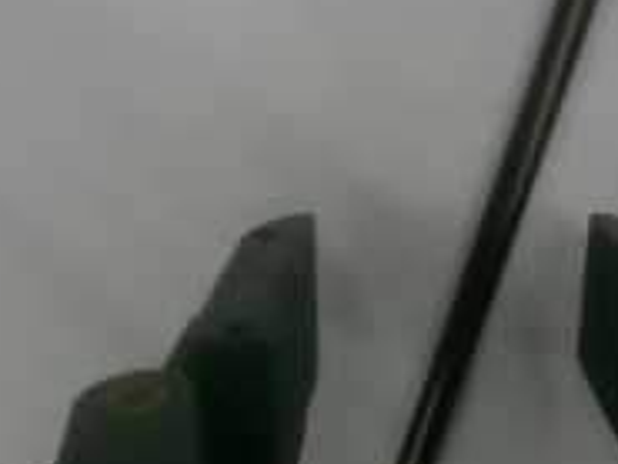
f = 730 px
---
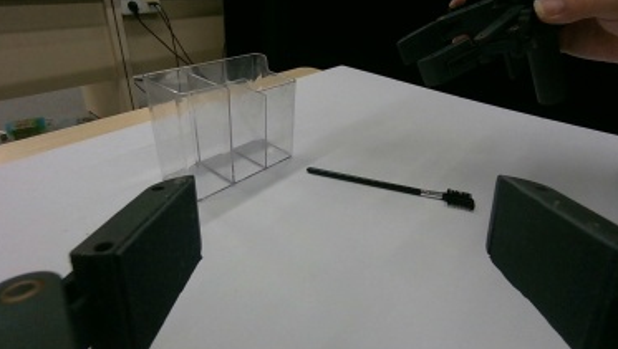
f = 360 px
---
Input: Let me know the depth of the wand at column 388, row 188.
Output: 36 cm
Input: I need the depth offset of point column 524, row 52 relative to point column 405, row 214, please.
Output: -7 cm
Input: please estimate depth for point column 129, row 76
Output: 163 cm
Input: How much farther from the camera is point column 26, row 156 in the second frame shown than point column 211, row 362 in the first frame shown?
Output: 34 cm
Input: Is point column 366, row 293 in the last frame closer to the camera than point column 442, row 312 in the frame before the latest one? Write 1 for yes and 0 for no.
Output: 0
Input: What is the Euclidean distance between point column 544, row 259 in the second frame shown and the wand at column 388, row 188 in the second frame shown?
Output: 28 cm
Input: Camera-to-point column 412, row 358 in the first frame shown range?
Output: 12 cm
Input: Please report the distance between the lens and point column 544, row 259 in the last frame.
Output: 8 cm
